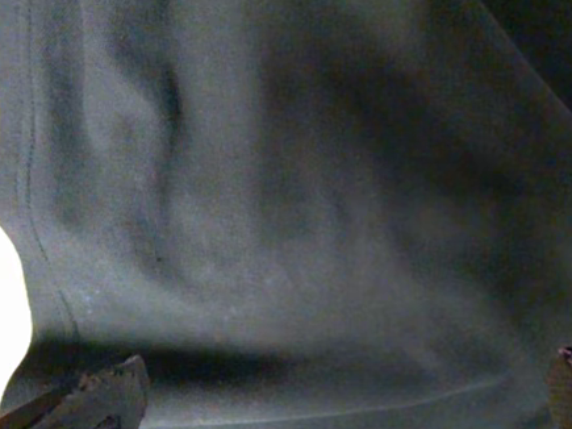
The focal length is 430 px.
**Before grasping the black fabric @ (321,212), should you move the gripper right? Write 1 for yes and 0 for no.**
0

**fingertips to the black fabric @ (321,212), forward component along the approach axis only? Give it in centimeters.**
9.7

